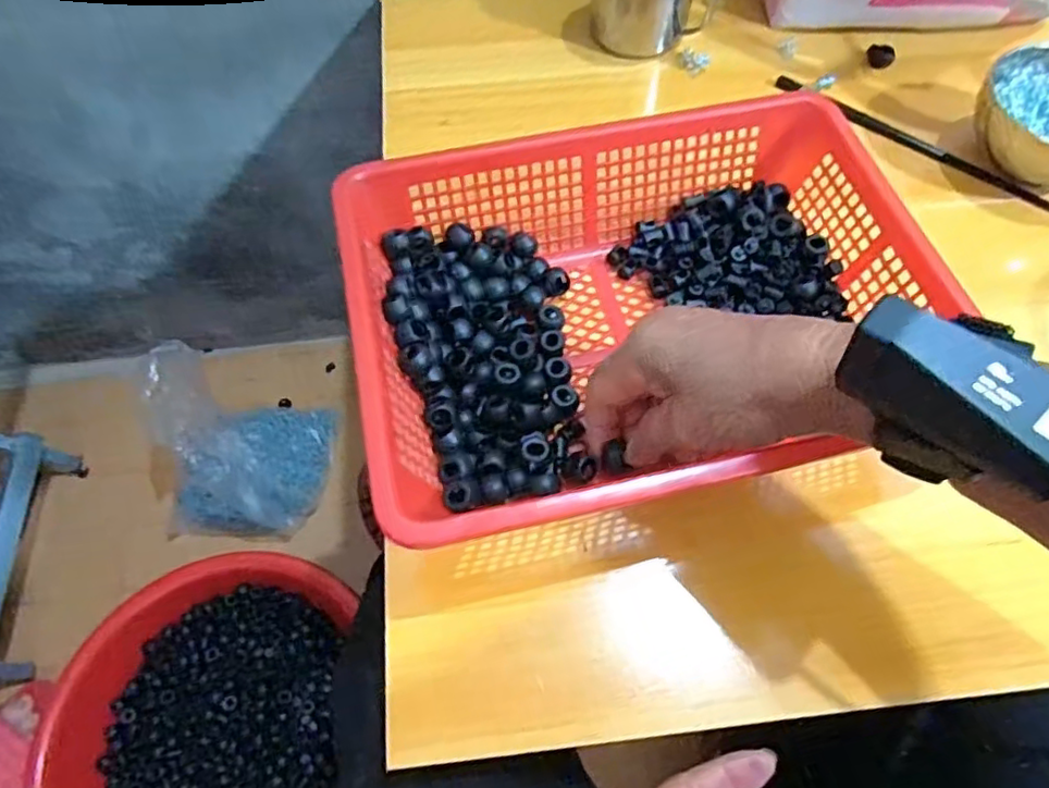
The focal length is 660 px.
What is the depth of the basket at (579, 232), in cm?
36.6
